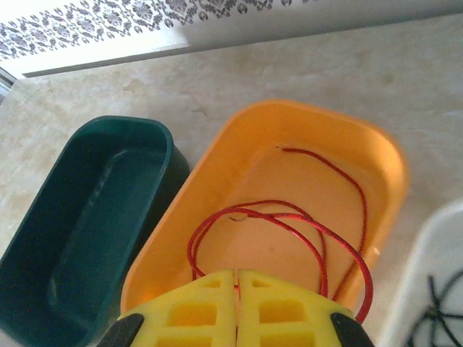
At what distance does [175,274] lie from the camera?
280 millimetres

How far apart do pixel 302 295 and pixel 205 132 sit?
12.30 inches

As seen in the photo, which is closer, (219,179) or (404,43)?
(219,179)

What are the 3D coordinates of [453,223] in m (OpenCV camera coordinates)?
(0.181, 0.038, 0.229)

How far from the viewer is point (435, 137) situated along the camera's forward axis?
0.265 metres

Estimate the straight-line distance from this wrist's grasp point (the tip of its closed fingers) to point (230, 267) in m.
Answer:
0.194

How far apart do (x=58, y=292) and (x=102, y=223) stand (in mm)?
95

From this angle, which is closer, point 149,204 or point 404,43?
point 149,204

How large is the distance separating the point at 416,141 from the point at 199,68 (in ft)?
0.983

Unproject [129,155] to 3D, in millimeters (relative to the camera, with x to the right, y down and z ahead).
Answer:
(-141, -29, 391)

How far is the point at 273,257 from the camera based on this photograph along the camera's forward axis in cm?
26.9

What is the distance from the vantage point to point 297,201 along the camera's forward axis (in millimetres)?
283

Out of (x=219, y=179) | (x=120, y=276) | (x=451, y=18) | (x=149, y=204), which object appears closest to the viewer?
(x=120, y=276)

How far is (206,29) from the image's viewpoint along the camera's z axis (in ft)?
1.385

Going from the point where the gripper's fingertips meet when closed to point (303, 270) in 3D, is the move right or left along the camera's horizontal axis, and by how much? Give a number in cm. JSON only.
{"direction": "right", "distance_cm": 6.4}

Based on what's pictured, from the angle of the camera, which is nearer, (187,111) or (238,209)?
(238,209)

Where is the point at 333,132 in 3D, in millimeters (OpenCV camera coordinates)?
(94, -41, 263)

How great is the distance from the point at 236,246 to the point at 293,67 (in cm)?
23.4

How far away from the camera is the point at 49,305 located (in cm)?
33.2

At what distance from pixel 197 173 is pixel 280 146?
99 millimetres

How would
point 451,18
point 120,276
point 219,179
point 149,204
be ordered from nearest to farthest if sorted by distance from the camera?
point 120,276 < point 149,204 < point 219,179 < point 451,18

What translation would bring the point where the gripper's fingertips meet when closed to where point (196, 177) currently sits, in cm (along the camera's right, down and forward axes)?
(-3.3, -3.4, 17.2)

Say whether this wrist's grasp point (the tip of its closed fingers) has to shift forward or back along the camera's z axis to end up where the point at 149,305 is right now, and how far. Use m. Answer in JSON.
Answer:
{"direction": "back", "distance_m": 0.026}

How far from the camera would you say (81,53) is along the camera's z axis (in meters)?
0.527

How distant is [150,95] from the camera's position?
438mm

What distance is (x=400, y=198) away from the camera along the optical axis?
0.195 metres

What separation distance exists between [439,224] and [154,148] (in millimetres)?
311
